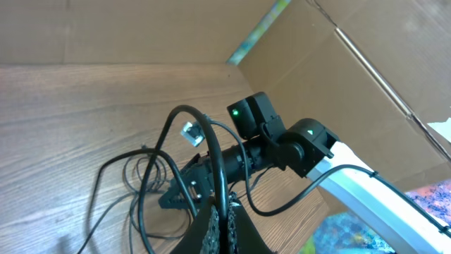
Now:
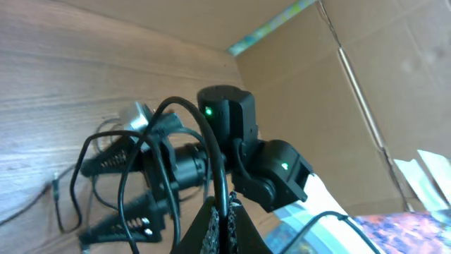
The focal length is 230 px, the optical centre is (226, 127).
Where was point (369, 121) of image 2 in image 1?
[388, 91]
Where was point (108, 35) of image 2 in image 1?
[115, 80]
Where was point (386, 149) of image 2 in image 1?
[415, 115]
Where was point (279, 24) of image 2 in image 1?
[270, 22]
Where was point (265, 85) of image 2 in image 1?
[273, 84]
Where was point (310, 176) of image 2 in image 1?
moved
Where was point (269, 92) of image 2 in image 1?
[278, 89]
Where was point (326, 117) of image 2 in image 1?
[342, 99]
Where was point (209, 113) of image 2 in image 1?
moved
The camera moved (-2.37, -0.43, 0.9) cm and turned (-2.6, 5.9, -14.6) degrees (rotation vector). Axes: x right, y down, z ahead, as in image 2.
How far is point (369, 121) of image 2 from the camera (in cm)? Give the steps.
In image 1: (388, 91)
Lens distortion: small
With the camera's turn undone = (388, 91) rotated by (2.6, -5.9, 14.6) degrees = (360, 120)
Parallax in x = 360 − 369 = -9 px, too small to triangulate
Depth by eye ≈ 80.8 cm
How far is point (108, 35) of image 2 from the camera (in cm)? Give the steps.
In image 1: (115, 80)
Lens distortion: small
With the camera's turn undone = (115, 80) rotated by (2.6, -5.9, 14.6) degrees = (101, 35)
Parallax in x = 101 − 108 = -7 px, too small to triangulate
Depth by eye ≈ 64.7 cm
